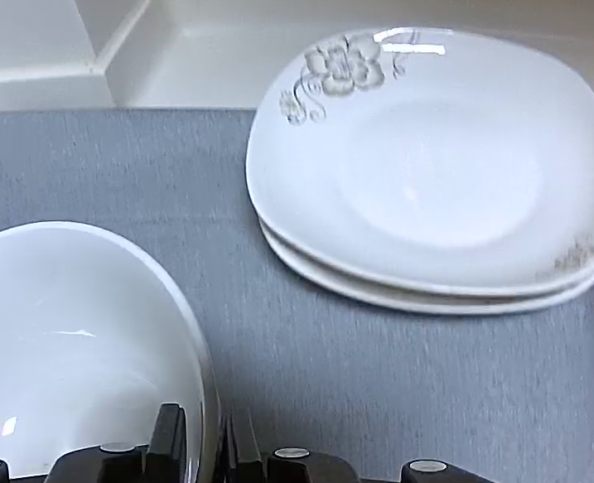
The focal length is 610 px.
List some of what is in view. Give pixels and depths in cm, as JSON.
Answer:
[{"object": "white bowl", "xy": [30, 335], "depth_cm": 16.1}]

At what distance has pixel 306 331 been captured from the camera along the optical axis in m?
0.32

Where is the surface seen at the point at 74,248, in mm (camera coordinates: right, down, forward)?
(-55, 2, 148)

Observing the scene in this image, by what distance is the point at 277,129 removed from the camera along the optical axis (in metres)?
0.36

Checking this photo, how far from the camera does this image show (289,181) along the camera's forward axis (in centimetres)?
34.7

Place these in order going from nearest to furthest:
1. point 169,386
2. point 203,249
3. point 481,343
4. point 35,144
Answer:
point 169,386 < point 481,343 < point 203,249 < point 35,144

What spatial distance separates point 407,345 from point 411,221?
80mm

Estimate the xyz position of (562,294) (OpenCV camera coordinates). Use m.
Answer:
(0.130, 0.024, 0.284)

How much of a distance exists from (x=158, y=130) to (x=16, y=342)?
292 mm

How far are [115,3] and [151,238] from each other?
0.20 m

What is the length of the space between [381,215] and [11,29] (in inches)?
11.64

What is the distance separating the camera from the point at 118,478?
0.298 feet

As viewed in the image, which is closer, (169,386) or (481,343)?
(169,386)

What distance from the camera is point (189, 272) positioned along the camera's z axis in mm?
351

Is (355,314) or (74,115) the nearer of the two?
(355,314)

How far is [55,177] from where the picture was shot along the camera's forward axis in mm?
416

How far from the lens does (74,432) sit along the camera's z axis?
162mm

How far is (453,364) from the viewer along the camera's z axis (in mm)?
295
